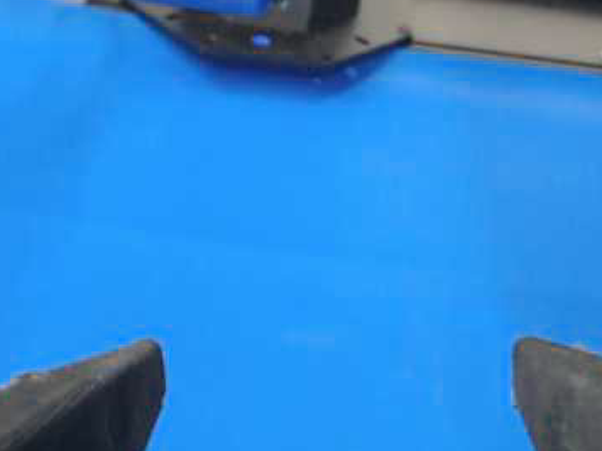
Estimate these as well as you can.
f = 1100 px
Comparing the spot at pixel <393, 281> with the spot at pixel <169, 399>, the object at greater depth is the spot at pixel <393, 281>.
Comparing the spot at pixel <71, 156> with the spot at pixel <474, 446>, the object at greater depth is the spot at pixel <71, 156>.
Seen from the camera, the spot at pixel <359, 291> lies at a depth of 57 cm.
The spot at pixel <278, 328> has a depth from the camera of 54 cm.
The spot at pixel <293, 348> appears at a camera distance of 53 cm.
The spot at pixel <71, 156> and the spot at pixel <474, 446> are 28 cm apart.
